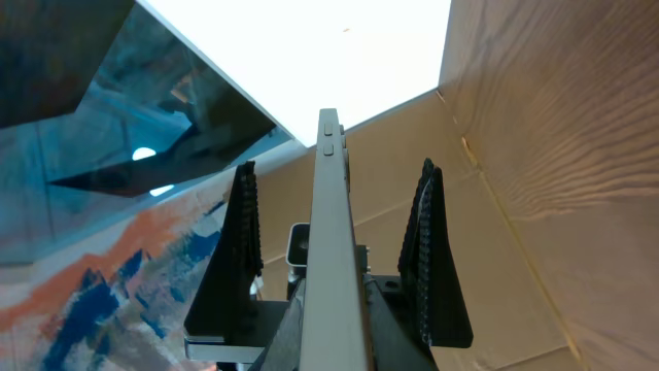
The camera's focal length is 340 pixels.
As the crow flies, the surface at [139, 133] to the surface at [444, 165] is 25 in.
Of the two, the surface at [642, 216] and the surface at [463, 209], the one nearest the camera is the surface at [642, 216].
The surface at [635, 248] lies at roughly 13 in from the camera.
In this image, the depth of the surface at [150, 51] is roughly 19 in.
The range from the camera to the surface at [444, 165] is 30 in.
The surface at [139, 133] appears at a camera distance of 25 in.
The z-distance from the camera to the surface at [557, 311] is 26 in.
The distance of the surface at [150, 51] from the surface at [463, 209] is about 26 in.
